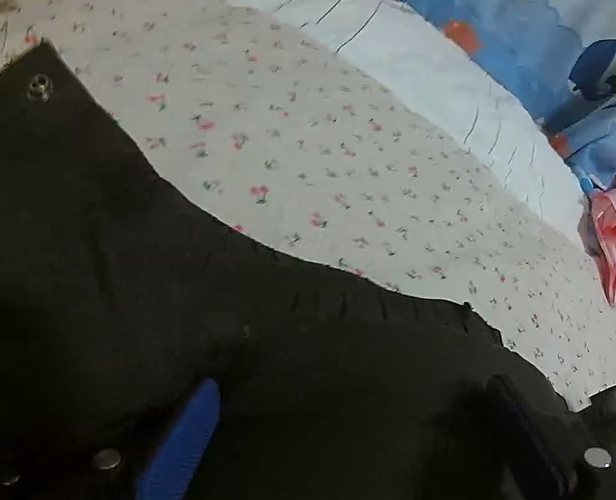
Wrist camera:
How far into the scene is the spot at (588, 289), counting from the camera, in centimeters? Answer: 56.8 cm
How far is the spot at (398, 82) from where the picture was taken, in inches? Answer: 19.9 in
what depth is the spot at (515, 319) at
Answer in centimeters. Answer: 34.4 cm
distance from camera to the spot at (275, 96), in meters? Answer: 0.327 m
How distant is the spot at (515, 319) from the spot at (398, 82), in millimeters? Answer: 361 mm
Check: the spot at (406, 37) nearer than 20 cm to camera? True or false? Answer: false
